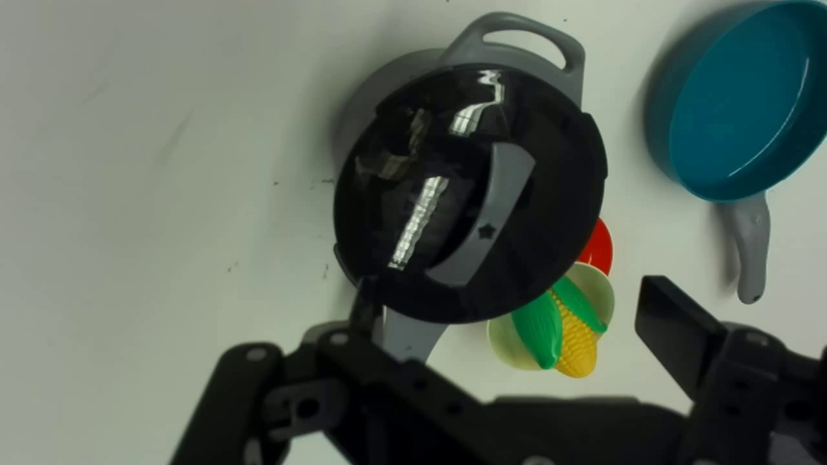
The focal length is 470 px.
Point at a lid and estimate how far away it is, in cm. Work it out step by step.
Position in the image: (555, 213)
Edge pixels: (409, 316), (529, 75)
Apparent span = sqrt((529 - 409)^2 + (316 - 75)^2) = 269 px
Actual span ≈ 10.5 cm
Depth = focal length * actual span / apparent span = 470 * 10.5 / 269 = 18.3 cm
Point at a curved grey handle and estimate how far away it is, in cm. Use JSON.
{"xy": [482, 225], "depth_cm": 17.8}
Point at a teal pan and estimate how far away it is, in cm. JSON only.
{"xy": [742, 104], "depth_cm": 29.2}
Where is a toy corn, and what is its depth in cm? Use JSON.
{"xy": [575, 336], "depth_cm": 27.0}
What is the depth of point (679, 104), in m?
0.256
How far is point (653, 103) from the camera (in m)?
0.273
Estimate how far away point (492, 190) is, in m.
0.175
